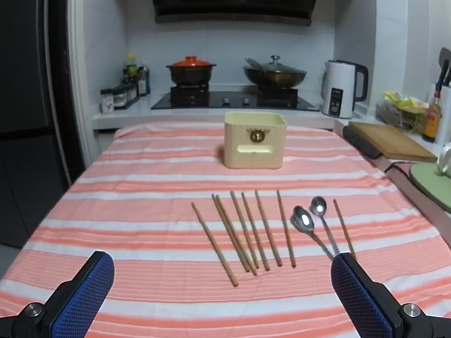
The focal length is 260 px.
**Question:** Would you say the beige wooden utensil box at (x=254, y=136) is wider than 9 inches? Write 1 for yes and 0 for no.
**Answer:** 0

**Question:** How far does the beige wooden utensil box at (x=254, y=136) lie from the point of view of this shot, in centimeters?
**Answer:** 65.0 centimeters or so.

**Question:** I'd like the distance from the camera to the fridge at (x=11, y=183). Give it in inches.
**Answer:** About 41.9 inches from the camera.

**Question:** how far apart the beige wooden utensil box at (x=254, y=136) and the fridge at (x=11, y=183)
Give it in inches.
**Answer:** roughly 50.5 inches

